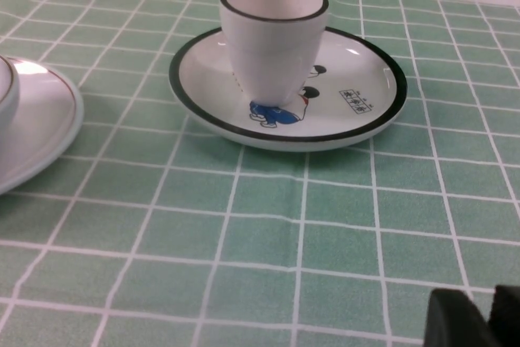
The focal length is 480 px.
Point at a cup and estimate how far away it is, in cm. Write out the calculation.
Position in the image: (272, 28)
Edge pixels: (228, 53), (318, 53)
Apparent size = 318 - 228 = 90 px
True size: about 6.5 cm
Depth = focal length * true size / apparent size = 480 * 6.5 / 90 = 34.7 cm
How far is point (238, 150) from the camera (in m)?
0.35
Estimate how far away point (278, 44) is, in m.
0.33
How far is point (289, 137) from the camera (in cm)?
32.7
